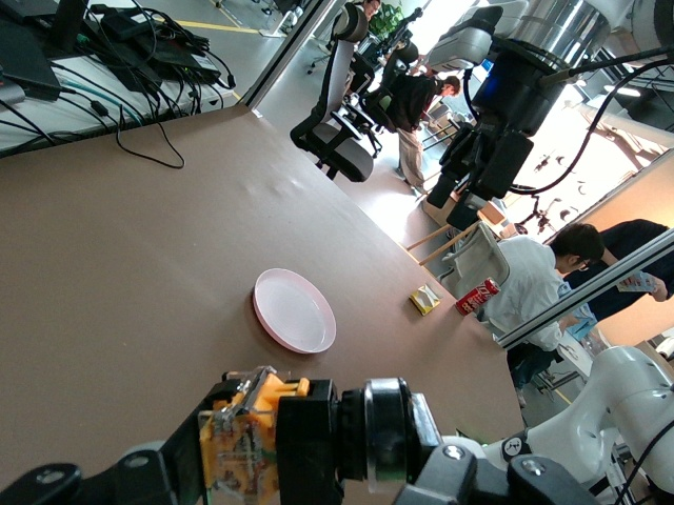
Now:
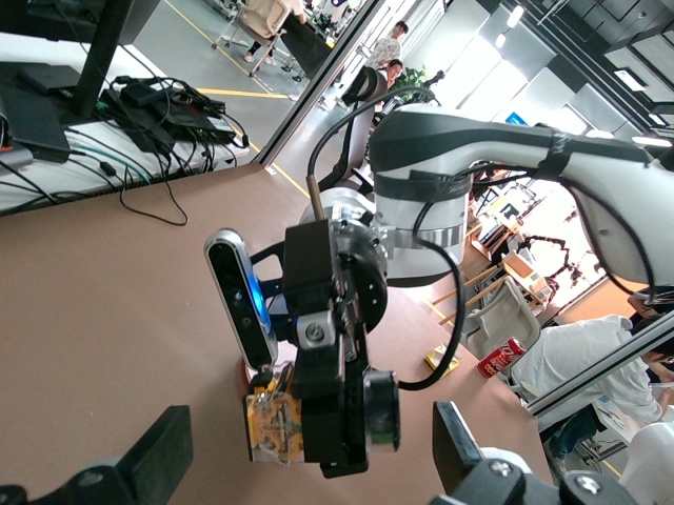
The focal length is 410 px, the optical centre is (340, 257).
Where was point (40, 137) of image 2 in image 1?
[27, 72]
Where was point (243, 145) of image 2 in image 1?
[229, 86]
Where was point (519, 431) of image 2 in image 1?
[491, 363]
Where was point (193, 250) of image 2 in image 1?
[194, 193]
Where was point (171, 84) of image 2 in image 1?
[151, 16]
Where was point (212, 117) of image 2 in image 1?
[195, 54]
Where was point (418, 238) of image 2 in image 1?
moved
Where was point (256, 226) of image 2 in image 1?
[249, 171]
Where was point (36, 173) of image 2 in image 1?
[29, 111]
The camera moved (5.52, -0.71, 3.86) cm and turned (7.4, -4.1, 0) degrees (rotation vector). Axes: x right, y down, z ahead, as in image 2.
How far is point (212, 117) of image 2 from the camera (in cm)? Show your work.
Match in image 1: (195, 54)
Lens distortion: small
Without the rotation = (195, 54) rotated by (-7.4, 4.1, 0) degrees = (234, 120)
Parallax in x = 234 - 212 = 22 px
Pixels from centre = 234 - 340 = -106 px
Depth = (focal length × move right - pixels from centre × move ahead) / parallax = (410 × 5.52 - (-106) × 3.86) / 22 = (2263.2 - (-409.16)) / 22 = 2672.36 / 22 = 121.5 cm
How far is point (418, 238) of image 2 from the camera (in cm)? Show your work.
Match in image 1: it moved, so can't triangulate
Estimated depth ≈ 45.3 cm
